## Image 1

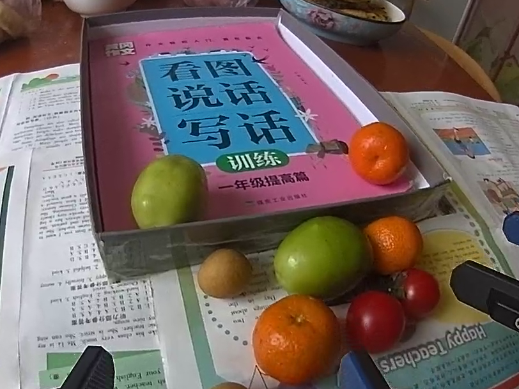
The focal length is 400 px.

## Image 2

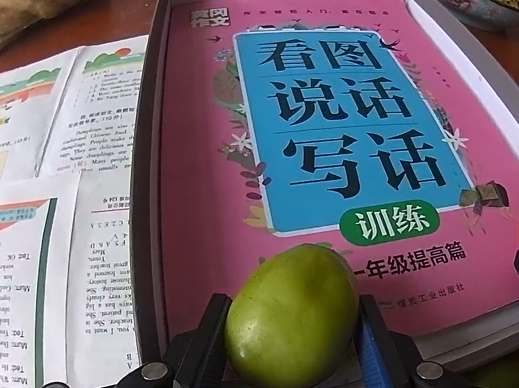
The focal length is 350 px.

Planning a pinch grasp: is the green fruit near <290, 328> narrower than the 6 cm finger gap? Yes
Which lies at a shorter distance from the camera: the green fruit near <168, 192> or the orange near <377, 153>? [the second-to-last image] The green fruit, it seems.
